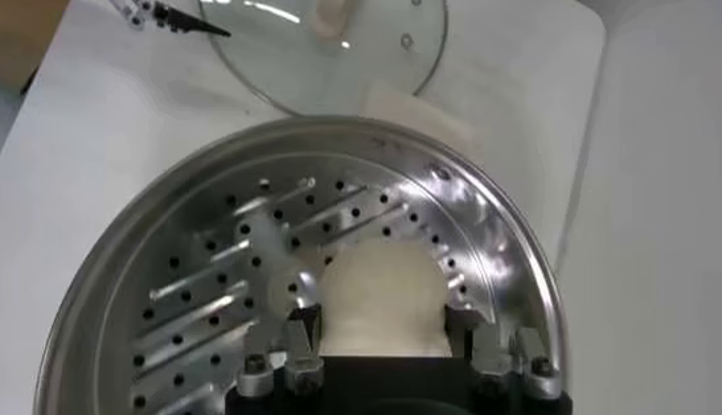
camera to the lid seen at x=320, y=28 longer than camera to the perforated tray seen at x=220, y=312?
yes

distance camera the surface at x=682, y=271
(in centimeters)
40.3 cm

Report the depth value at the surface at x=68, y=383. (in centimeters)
20.9 cm

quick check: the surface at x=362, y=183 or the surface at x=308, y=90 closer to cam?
the surface at x=362, y=183

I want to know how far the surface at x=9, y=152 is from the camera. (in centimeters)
39.4 cm

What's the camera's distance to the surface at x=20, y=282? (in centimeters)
38.3 cm

